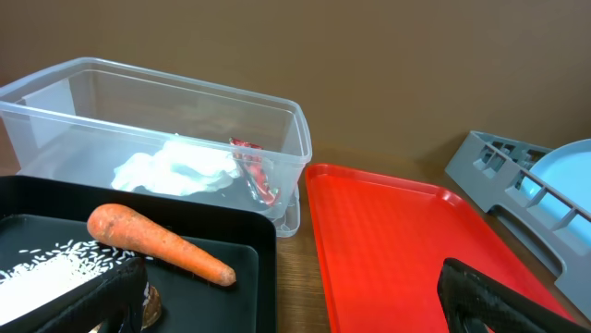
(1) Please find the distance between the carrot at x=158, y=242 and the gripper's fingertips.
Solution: about 218 millimeters
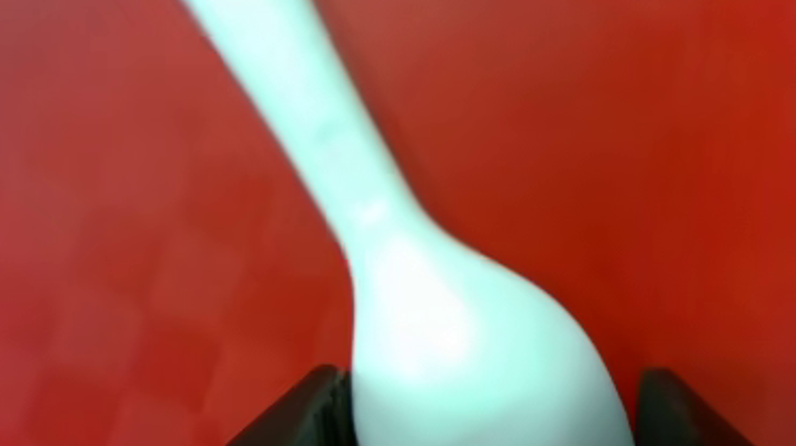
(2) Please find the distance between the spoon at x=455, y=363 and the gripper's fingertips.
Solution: about 8 millimeters
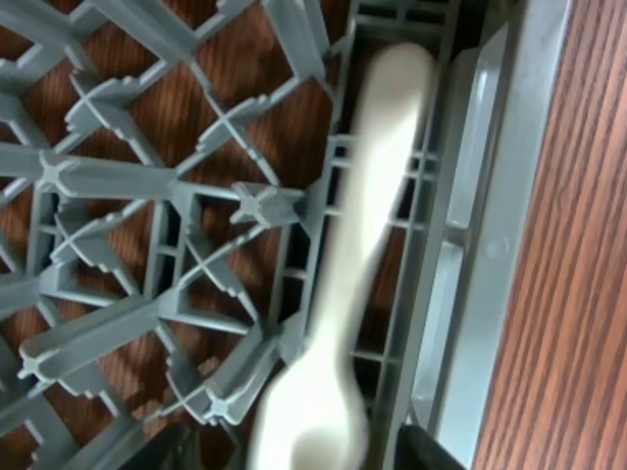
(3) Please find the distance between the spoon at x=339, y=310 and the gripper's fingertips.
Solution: about 110 millimeters
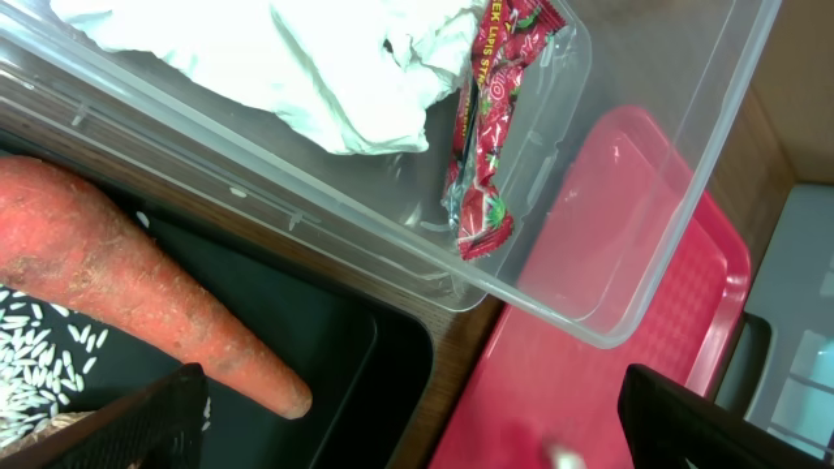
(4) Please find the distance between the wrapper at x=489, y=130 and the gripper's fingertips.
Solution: about 148 millimeters
